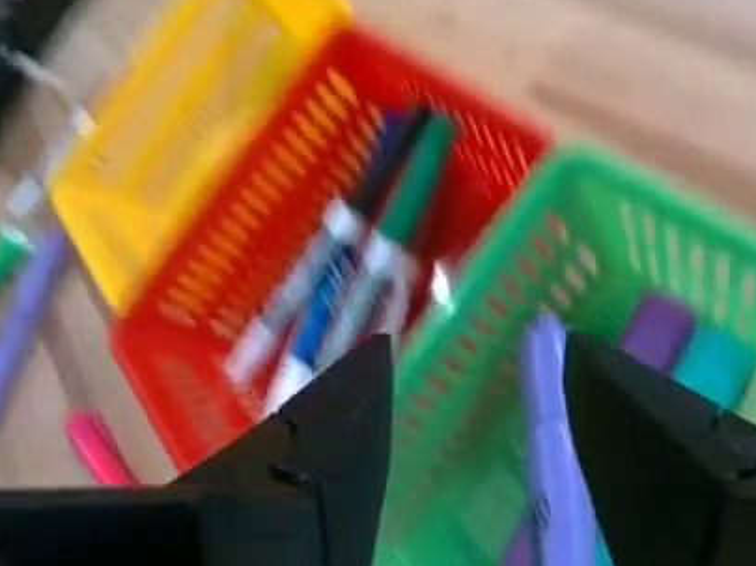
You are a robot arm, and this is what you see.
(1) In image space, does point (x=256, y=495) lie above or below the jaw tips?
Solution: below
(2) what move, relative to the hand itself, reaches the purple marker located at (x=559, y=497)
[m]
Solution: 0.024 m to the right, 0.059 m down, 0.028 m forward
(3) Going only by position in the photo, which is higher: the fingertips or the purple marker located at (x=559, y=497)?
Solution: the fingertips
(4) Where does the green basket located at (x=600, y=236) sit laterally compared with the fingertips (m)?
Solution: 0.041 m to the right
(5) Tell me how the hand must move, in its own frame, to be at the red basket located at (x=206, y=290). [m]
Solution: 0.101 m to the left, 0.046 m down, 0.129 m forward
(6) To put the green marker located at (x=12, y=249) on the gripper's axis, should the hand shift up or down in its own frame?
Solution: down
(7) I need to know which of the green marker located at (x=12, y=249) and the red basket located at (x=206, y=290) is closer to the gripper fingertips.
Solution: the red basket
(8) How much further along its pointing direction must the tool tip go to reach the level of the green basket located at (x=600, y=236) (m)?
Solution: 0.076 m
